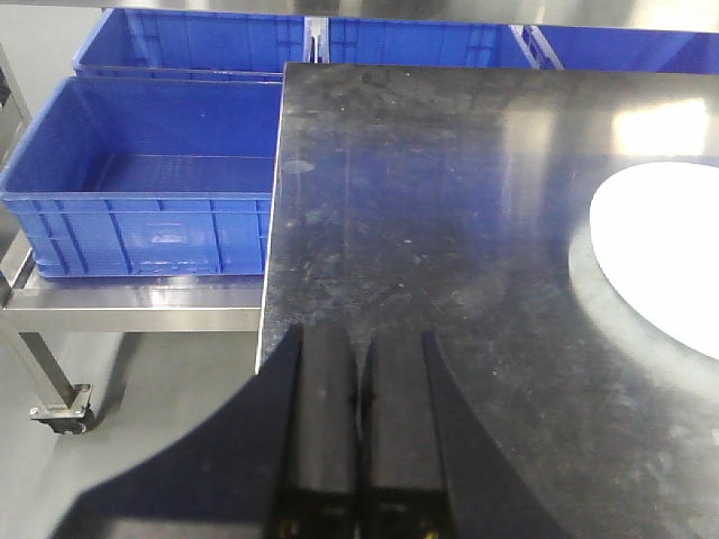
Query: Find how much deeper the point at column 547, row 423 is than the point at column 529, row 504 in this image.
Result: The distance from the camera to the point at column 547, row 423 minus the distance to the point at column 529, row 504 comes out to 0.223 metres.
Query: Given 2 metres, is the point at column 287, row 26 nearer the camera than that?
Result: yes
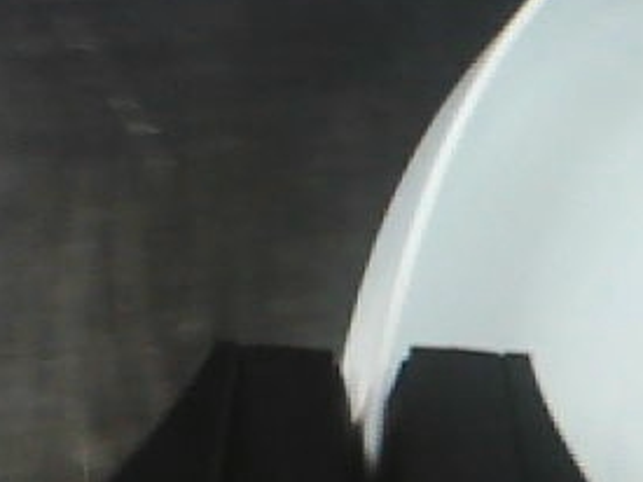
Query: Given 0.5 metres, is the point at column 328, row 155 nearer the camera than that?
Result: yes
